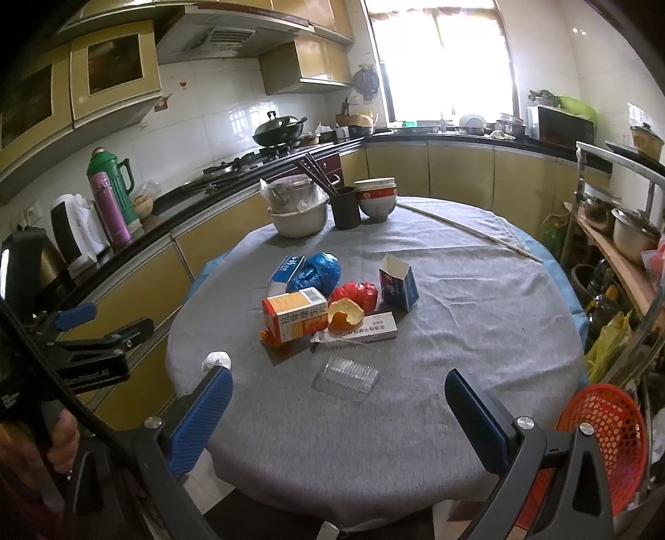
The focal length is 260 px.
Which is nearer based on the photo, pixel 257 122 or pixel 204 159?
pixel 204 159

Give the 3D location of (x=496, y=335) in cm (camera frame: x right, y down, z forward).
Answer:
(23.2, 6.2, 31.3)

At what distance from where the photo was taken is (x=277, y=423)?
0.276 meters

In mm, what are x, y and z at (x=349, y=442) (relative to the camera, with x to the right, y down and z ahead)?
(15, 163, 245)

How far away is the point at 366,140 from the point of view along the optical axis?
4.902ft

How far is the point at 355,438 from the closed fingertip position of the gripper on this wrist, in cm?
17.2

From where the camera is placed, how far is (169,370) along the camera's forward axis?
14.64 inches

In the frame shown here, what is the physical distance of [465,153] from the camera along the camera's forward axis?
123.0cm

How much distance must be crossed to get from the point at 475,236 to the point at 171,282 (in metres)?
0.837

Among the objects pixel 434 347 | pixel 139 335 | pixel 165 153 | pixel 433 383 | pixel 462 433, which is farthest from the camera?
pixel 165 153

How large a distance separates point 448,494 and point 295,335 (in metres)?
0.280

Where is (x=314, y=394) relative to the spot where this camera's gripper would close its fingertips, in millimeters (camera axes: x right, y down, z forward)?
(-28, 92, 175)

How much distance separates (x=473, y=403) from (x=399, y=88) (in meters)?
2.400

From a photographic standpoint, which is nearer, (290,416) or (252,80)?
(290,416)

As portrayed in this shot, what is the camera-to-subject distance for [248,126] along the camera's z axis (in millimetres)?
1326

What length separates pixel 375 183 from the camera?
0.625 m

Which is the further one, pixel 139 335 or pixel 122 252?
pixel 122 252

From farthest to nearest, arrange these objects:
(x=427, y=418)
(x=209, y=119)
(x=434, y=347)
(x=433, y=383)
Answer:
(x=209, y=119) → (x=434, y=347) → (x=433, y=383) → (x=427, y=418)

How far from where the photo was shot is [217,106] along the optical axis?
108.3 cm

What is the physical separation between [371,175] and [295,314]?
62.13 inches

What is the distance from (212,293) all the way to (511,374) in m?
0.582

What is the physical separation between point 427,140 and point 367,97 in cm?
86.8

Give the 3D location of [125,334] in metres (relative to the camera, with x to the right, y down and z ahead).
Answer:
(-0.156, 0.031, 0.140)

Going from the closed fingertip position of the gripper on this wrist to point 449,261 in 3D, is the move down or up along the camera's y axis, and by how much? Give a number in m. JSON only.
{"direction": "up", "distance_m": 0.100}

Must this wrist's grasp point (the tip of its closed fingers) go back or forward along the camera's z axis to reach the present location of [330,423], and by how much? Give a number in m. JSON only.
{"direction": "forward", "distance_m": 0.138}

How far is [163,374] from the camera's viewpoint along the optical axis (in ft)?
2.131

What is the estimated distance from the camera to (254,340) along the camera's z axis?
400mm
